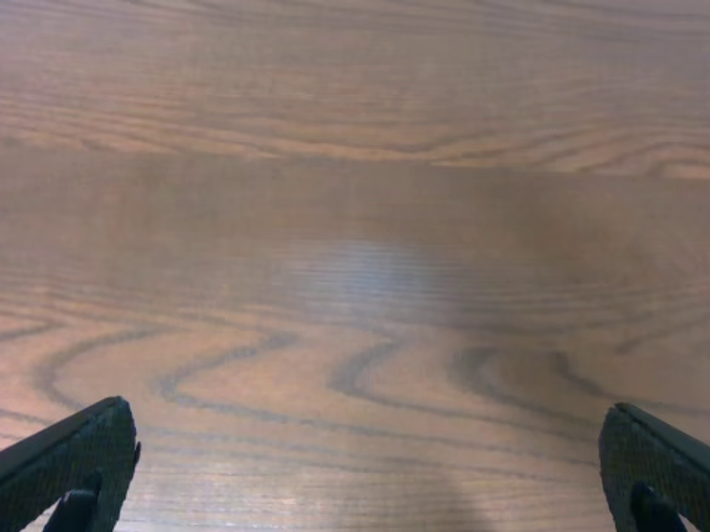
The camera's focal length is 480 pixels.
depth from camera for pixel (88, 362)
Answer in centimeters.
Approximately 38.2cm.
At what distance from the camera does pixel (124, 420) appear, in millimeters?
Approximately 93mm.
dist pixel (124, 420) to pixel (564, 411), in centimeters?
Approximately 34.7cm.
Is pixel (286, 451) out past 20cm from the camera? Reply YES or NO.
YES.
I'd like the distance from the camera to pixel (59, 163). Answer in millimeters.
Approximately 468mm.
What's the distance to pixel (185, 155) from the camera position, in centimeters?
Approximately 47.1cm.
